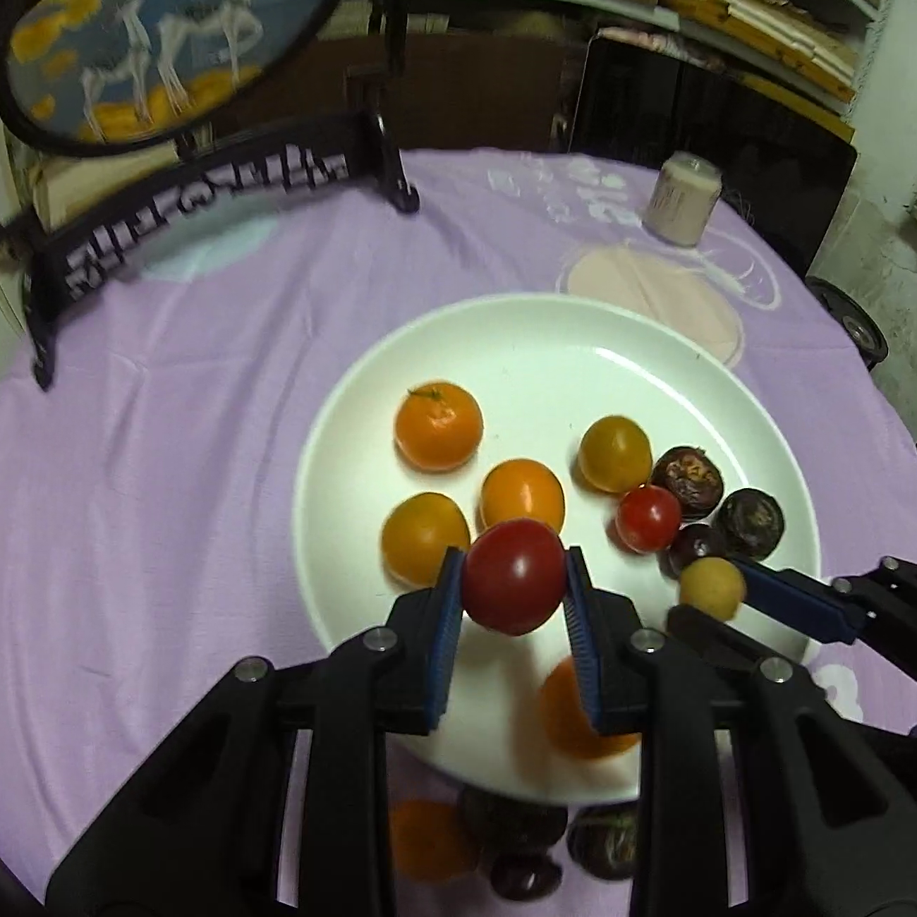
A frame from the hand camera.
Which would a vertical shutter slit moving right-to-left across the frame expose first, the dark fruit located at (685, 469) or the red tomato located at (513, 578)?
=> The dark fruit.
If I'm facing the camera, should I look to my left or right of the red tomato located at (513, 578) to find the dark fruit located at (685, 469)?
=> Left.
If a sonar at the camera pinged, whose echo would come back first, the dark fruit located at (685, 469) or the red tomato located at (513, 578)?
=> The red tomato.
Suppose someone insists the dark fruit located at (685, 469) is not farther from the camera than the red tomato located at (513, 578). Are they wrong or right?
=> Wrong.
